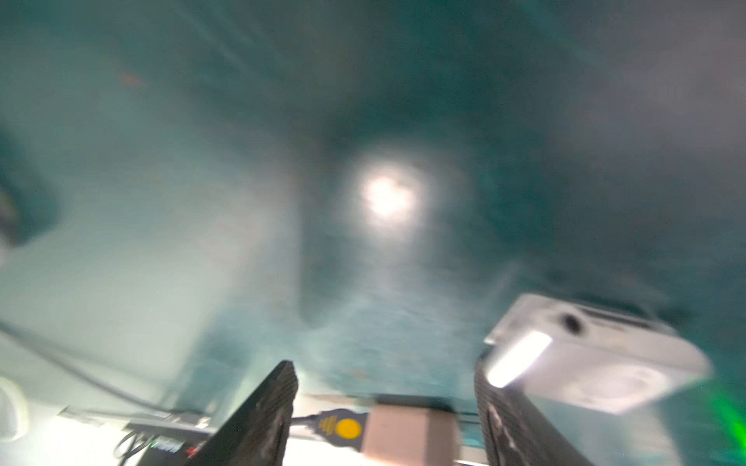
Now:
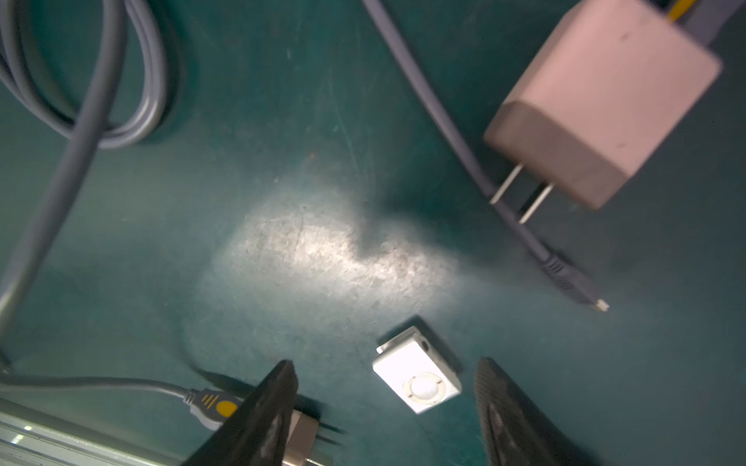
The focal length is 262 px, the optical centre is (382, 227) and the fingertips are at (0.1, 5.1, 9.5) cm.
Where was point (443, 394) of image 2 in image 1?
[658, 384]
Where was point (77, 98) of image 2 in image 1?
out of view
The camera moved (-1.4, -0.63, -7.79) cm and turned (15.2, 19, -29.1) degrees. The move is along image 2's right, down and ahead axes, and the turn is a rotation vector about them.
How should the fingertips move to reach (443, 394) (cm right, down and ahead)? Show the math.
In image 1: (658, 384)
Lens distortion: small
Corrected for the turn = (658, 384) rotated by (-15.2, -19, 29.1) degrees = (446, 553)
Disparity in y = 553 - 394 = 159 px
Pixels from centre = 553 - 227 = 326 px
Depth = (focal length · move down - pixels from centre · move ahead) / disparity = (262 · (-0.63) - 326 · (-7.79)) / 159 = (-165.06 - (-2539.54)) / 159 = 2374.48 / 159 = 14.9 cm
Right of the camera ≈ 3.5 cm
Down from the camera ≈ 8.9 cm
Offset = (right, down, depth) - fingertips = (3.5, 8.9, 14.9) - (0.1, 5.1, 9.5) = (3.4, 3.8, 5.4) cm
Between the fingers? no
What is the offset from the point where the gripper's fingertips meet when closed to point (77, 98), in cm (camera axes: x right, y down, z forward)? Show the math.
In image 1: out of view, so can't triangulate
Estimated depth ≈ 12.8 cm
Right of the camera ≈ -15.0 cm
Down from the camera ≈ -5.9 cm
Offset = (right, down, depth) - fingertips = (-15.0, -5.9, 12.8) - (0.1, 5.1, 9.5) = (-15.1, -11.0, 3.3) cm
Between the fingers? no
